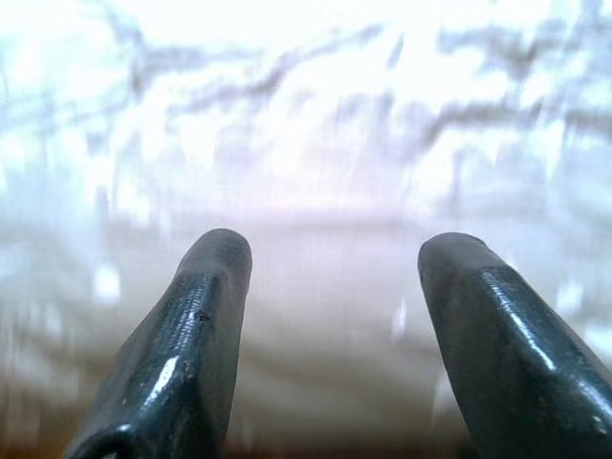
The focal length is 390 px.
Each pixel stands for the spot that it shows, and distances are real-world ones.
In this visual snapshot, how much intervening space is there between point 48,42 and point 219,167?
0.224 metres

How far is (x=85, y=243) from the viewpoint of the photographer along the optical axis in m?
0.300

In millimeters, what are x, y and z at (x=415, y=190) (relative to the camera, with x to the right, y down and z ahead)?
(96, -34, 340)

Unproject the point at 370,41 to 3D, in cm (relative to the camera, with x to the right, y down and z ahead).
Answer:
(6.9, -20.4, 41.6)

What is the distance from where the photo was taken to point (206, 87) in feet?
1.219

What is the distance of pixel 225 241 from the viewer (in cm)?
9.5

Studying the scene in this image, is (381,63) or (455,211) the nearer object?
(455,211)

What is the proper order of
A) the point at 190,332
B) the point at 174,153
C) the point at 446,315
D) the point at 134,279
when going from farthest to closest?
the point at 174,153 > the point at 134,279 > the point at 446,315 > the point at 190,332

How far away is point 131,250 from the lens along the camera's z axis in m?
0.300

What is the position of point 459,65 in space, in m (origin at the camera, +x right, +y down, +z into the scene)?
(0.164, -0.176, 0.409)

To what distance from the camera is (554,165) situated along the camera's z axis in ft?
1.196

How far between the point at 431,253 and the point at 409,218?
0.238m

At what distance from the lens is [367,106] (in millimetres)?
376

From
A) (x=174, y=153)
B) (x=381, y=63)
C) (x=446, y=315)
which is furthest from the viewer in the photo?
(x=381, y=63)

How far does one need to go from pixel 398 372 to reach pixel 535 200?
201 millimetres

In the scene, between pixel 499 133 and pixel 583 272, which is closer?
pixel 583 272

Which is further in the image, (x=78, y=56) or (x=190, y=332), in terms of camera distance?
(x=78, y=56)

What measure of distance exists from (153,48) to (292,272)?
10.74 inches

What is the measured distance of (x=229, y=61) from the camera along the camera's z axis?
1.271ft

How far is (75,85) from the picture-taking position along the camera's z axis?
35.9cm

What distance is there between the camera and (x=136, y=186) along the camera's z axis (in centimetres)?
32.2

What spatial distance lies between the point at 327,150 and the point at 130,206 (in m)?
0.175

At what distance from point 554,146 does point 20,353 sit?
1.616 feet
